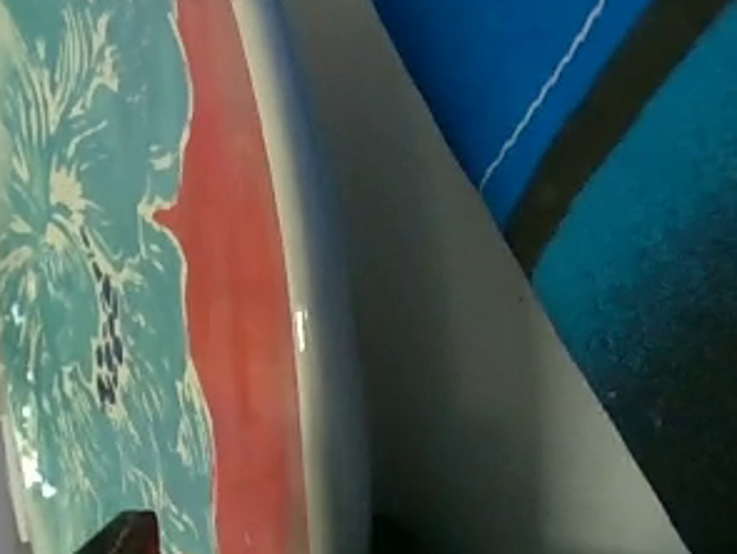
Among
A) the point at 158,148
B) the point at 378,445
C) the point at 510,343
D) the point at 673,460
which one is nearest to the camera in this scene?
the point at 673,460

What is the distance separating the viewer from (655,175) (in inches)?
3.69

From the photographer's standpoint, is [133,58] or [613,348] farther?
[133,58]

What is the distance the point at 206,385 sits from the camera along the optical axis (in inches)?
7.04

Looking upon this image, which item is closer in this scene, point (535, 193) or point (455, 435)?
point (535, 193)

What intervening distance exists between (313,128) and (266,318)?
51 mm

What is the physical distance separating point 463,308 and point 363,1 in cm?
4.6

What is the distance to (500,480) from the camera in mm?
121

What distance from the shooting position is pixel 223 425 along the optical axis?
6.80 inches

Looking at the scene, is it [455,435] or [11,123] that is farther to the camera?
[11,123]

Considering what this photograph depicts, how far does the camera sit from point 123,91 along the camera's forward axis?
197 mm

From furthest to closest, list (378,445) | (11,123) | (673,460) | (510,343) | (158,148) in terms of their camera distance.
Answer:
(11,123), (158,148), (378,445), (510,343), (673,460)

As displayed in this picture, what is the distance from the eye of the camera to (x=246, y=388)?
161 mm

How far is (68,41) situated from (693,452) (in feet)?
0.557

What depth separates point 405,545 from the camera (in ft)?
0.408

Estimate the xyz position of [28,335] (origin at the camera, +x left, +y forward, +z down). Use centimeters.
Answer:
(9.8, 27.6, 1.7)

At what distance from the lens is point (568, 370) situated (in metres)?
0.109

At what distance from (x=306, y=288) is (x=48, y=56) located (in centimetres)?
15.3

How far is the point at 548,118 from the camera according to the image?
0.103 meters

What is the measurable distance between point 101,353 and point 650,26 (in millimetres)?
178

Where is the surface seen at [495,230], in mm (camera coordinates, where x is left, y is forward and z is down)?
(-14, 118, -5)

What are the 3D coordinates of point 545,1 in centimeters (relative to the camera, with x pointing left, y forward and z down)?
(-1.7, 10.5, -2.7)

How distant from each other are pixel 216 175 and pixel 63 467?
0.143m
